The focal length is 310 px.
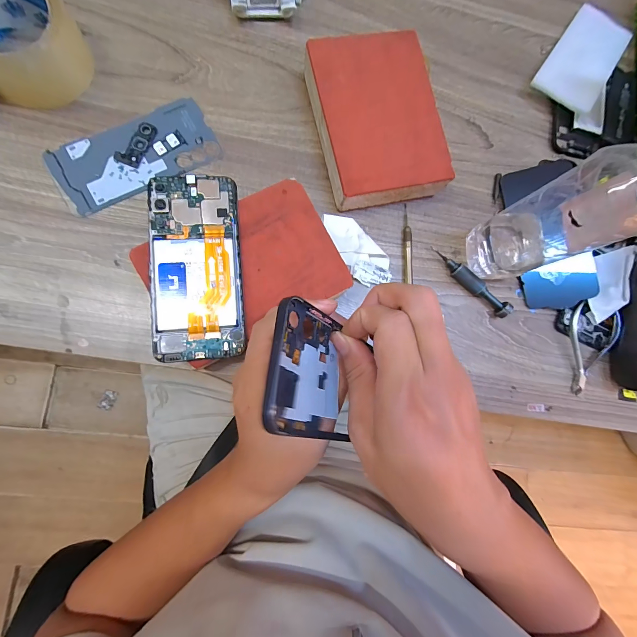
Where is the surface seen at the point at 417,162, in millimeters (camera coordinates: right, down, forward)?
(96, -151, 301)

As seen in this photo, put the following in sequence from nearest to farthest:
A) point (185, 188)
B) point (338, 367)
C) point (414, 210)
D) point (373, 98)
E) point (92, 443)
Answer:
point (338, 367) → point (185, 188) → point (373, 98) → point (414, 210) → point (92, 443)

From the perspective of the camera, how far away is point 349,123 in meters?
0.294

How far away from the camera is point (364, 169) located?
0.293 m

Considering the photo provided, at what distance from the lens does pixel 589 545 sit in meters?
1.102

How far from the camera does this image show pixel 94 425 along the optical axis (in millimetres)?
945

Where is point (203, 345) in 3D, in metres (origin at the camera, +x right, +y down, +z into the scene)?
(-0.095, 0.022, 0.257)

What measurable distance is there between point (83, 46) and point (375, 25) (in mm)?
303

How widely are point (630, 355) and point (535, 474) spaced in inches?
41.34

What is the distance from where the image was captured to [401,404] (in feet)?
0.538

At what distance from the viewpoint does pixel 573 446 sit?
1171 millimetres

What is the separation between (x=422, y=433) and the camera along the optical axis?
0.160 m

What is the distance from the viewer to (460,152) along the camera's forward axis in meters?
0.354

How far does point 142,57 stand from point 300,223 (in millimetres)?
243

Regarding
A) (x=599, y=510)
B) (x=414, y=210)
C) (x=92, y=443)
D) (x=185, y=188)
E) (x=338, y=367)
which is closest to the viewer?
(x=338, y=367)

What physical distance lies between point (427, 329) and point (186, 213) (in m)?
0.217

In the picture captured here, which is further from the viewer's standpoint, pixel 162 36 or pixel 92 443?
pixel 92 443

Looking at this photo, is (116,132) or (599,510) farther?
(599,510)

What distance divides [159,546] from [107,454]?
819 mm

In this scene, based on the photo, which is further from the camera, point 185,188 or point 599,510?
point 599,510

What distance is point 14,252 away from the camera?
0.932 feet

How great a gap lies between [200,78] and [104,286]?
0.771ft

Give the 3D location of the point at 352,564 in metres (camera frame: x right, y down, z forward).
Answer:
(0.031, 0.224, 0.284)
